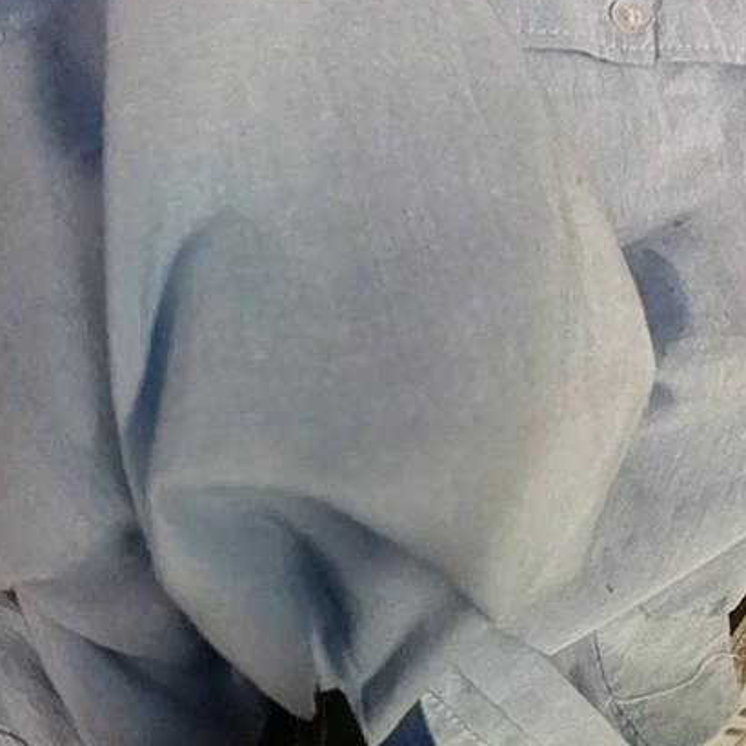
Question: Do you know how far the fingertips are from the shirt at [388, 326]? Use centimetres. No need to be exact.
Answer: Approximately 6 cm.

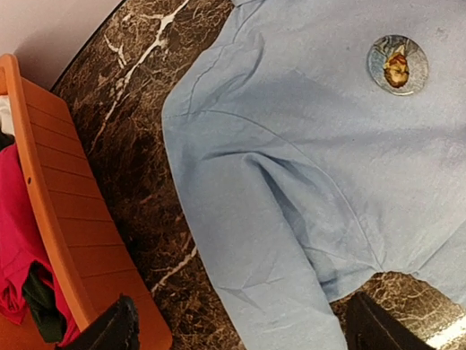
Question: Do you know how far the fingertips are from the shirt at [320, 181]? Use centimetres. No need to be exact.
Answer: Approximately 12 cm.

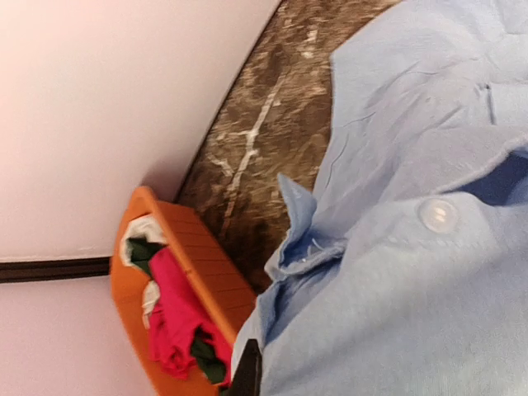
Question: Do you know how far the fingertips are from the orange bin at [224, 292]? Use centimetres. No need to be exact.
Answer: Approximately 24 cm.

